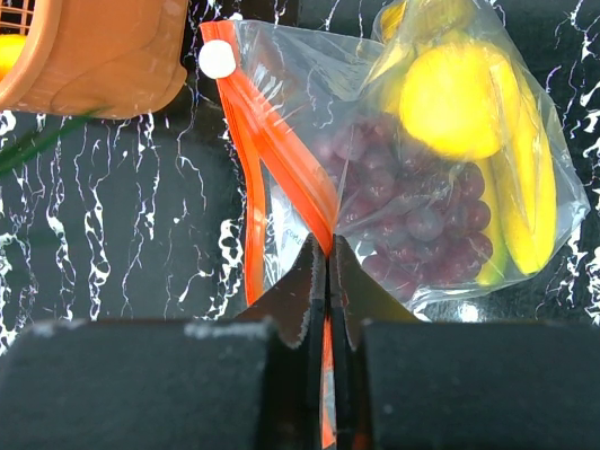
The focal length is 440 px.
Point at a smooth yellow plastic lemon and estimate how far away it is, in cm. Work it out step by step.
Location: (459, 103)
Endpoints: (405, 79), (518, 116)
Size in pixels = √((518 - 405)² + (116 - 79)²) = 119 px
Physical size ≈ 6.6 cm
Depth = focal length × physical size / size in pixels = 440 × 6.6 / 119 = 24.4 cm
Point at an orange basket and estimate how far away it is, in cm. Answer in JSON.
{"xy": [100, 18], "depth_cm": 29.9}
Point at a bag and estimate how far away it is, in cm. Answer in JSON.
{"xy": [414, 143], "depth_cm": 25.8}
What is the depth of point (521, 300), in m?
0.334
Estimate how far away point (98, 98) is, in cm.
34.4
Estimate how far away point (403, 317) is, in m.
0.083
